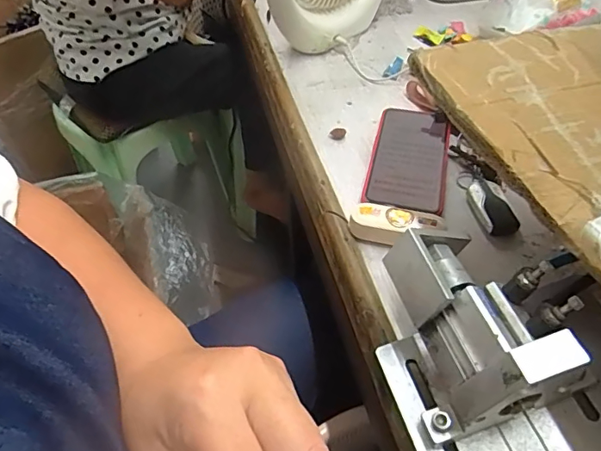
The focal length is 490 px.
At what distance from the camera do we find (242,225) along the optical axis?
1306mm

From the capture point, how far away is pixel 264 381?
20.3cm

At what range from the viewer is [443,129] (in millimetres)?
542

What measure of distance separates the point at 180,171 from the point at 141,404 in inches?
56.06

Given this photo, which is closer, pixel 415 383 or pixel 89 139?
pixel 415 383

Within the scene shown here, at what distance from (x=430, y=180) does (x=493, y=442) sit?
0.253m

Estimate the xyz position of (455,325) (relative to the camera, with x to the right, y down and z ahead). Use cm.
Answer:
(9.8, 6.3, 30.7)

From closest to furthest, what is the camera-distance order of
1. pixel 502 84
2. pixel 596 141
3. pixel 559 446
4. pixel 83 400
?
pixel 83 400 < pixel 559 446 < pixel 596 141 < pixel 502 84

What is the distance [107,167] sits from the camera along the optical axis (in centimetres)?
104.9

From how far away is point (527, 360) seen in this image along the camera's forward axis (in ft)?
0.876

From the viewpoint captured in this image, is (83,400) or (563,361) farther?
(563,361)

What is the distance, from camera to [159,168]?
1.599 m

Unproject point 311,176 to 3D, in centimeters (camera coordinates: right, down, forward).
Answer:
(1.1, -5.1, 50.1)

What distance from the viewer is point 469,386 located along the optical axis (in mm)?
289

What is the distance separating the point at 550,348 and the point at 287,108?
1.299 feet

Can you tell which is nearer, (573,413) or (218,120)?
(573,413)

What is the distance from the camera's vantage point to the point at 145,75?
3.032ft

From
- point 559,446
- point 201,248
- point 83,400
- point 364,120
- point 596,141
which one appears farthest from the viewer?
point 201,248

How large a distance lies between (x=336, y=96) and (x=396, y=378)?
366 millimetres

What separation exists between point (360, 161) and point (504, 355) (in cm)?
28.8

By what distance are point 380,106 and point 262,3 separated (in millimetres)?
325

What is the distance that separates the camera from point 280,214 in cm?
109.9

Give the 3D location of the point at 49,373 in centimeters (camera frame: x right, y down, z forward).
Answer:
(-10.3, 6.1, 20.0)
